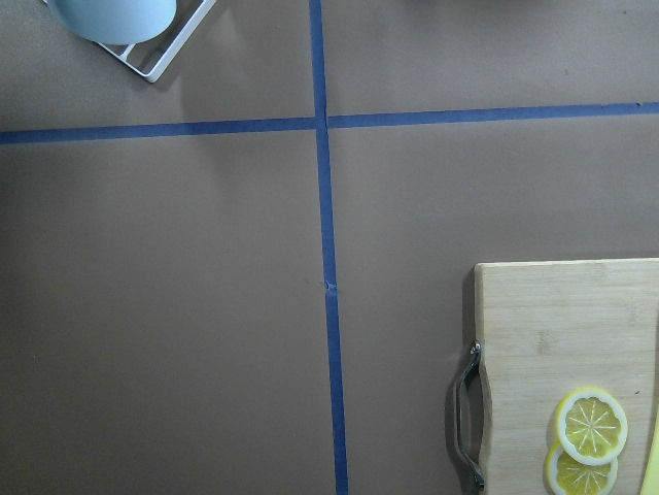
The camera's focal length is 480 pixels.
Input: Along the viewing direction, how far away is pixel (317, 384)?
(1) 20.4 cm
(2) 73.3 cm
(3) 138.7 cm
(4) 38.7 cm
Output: 4
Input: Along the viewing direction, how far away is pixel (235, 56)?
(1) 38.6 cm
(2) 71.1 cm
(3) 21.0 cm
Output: 1
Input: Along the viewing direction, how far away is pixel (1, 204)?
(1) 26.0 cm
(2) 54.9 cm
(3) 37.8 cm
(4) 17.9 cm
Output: 3
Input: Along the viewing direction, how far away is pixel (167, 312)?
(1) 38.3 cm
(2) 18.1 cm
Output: 1
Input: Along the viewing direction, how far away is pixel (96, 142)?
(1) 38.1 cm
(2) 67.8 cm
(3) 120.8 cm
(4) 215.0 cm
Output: 1
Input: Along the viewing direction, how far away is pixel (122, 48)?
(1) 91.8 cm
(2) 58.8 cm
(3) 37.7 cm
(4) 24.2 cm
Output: 3
